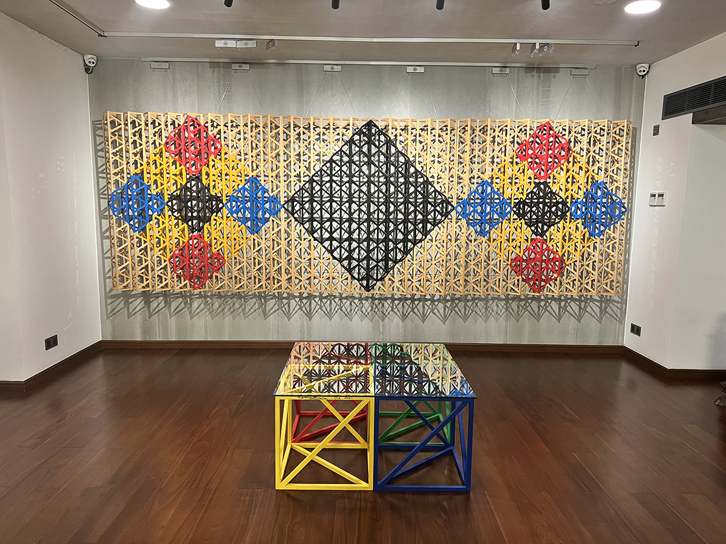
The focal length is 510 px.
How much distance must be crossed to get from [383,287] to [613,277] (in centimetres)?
237

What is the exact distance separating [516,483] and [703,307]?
297cm

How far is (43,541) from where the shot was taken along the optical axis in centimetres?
225

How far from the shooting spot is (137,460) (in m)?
2.97

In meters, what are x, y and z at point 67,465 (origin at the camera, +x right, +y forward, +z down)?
(-1.70, 2.90, 1.11)

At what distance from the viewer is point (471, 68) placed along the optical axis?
5105mm

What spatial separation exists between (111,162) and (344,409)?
11.2 ft

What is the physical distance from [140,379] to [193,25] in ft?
9.77

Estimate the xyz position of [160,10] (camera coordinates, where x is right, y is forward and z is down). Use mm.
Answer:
(-1490, 3713, -1921)

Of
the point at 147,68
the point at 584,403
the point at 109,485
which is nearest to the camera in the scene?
the point at 109,485

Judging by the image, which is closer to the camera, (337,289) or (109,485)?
(109,485)

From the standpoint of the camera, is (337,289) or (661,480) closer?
(661,480)

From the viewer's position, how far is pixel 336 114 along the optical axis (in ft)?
16.9

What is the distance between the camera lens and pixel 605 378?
456cm

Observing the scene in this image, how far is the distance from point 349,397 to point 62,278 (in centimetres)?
346

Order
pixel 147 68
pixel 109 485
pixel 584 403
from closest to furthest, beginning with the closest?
pixel 109 485 < pixel 584 403 < pixel 147 68

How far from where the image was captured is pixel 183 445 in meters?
3.18

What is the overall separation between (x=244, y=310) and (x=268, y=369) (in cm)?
90

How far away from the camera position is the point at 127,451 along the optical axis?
10.1 ft

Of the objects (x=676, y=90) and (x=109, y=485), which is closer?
(x=109, y=485)

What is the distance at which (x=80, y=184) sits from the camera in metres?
4.91

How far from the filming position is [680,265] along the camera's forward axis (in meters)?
4.52

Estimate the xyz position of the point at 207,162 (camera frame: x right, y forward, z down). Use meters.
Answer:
(-1.54, 5.02, -1.08)
